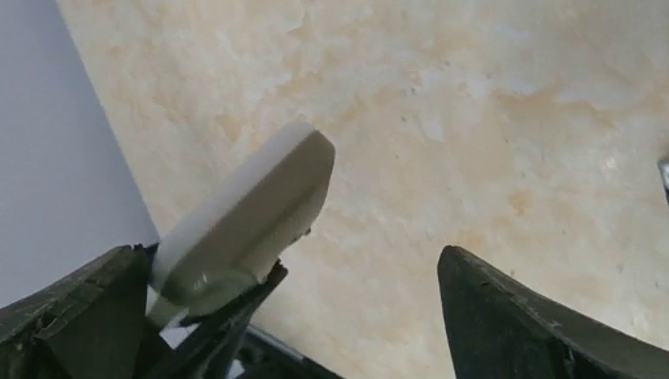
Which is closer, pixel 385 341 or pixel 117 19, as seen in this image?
pixel 385 341

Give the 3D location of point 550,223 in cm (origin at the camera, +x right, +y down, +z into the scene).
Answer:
(9.7, 1.5, 26.0)

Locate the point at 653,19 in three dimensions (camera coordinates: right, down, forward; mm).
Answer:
(105, -56, 189)

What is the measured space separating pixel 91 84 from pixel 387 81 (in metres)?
0.580

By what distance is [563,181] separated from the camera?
244mm

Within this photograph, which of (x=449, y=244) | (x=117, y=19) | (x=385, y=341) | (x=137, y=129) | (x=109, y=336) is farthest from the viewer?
(x=137, y=129)

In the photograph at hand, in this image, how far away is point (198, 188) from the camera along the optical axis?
0.570 meters

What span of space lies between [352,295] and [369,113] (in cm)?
16.7

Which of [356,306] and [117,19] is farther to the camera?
[117,19]

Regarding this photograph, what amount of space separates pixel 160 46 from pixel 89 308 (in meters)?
0.422

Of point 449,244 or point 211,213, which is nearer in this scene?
point 211,213

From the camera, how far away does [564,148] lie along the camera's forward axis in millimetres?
237

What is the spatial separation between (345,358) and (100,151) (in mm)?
476

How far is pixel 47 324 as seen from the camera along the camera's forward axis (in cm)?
9.0

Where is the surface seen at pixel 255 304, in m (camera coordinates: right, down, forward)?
(-0.027, 0.039, 0.192)

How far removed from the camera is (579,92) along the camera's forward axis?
0.221 m

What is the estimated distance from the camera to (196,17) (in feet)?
1.374

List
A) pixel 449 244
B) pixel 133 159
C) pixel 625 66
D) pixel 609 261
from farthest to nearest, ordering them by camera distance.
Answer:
pixel 133 159 > pixel 449 244 > pixel 609 261 > pixel 625 66

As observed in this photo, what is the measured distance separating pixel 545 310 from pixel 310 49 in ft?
0.847

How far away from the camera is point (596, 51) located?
0.683ft

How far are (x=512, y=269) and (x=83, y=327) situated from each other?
233mm

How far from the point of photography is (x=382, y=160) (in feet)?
1.082

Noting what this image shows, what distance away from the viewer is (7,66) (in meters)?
0.684
